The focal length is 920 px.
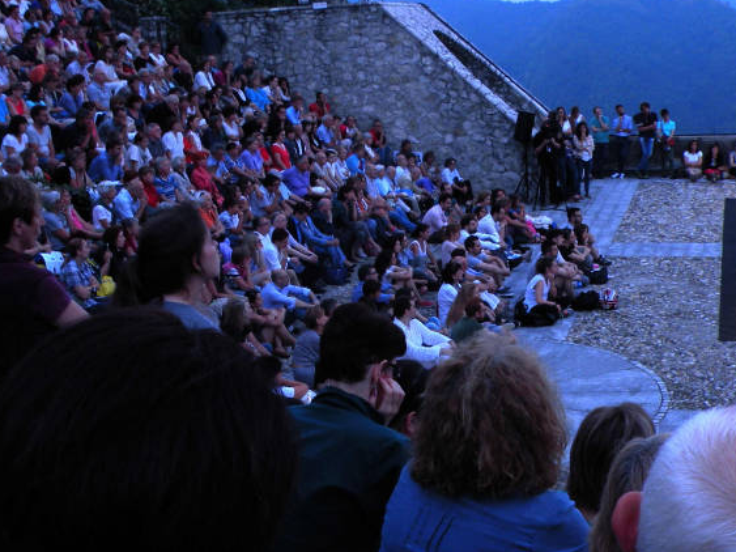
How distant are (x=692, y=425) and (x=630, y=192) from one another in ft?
60.5

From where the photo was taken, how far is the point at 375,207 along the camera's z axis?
13597mm

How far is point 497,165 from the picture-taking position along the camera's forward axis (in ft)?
61.7

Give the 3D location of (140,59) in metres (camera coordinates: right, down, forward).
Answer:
(-3.71, -3.57, 15.84)

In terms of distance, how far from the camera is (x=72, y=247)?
9.01 m

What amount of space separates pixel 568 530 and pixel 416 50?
1829 centimetres

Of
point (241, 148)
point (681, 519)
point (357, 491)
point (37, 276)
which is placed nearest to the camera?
point (681, 519)

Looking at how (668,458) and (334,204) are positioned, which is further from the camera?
(334,204)

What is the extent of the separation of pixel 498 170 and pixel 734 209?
4791 mm

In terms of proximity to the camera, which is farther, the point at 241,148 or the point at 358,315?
the point at 241,148

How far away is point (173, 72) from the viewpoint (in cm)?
1656

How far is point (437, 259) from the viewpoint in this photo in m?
12.5

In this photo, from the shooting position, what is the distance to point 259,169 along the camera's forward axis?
13907 mm

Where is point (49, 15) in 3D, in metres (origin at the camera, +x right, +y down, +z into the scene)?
(-5.24, -4.32, 16.12)

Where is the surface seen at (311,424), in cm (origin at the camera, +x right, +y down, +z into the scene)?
(-14, 39, 244)

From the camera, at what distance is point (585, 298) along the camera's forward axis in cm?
1122

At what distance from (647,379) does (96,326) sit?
810 cm

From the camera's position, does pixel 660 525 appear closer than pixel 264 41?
Yes

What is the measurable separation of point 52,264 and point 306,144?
22.6 ft

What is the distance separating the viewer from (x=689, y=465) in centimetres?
114

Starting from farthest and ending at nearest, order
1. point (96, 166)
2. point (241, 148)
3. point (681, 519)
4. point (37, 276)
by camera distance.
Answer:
point (241, 148), point (96, 166), point (37, 276), point (681, 519)

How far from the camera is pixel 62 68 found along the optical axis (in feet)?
46.7

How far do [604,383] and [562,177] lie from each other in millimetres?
10305
